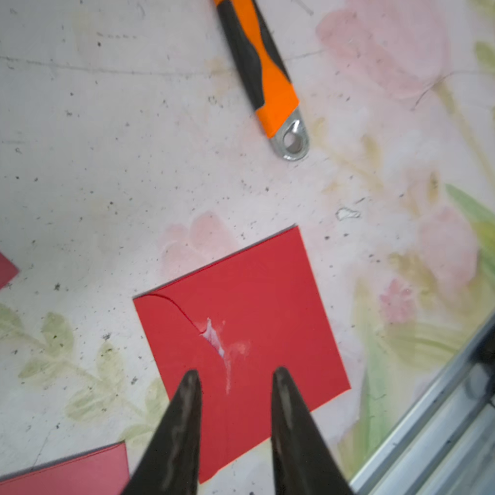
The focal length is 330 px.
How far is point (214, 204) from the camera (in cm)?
20.1
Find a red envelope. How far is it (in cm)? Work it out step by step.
Pixel: (261, 302)
Edge pixels: (164, 386), (329, 324)
Span in pixels = √((329 - 164)² + (386 - 324)²) = 176 px
Actual span ≈ 10.9 cm
Depth = focal length × actual span / span in pixels = 330 × 10.9 / 176 = 20.4 cm
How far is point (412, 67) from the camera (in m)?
0.242
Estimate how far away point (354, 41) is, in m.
0.230
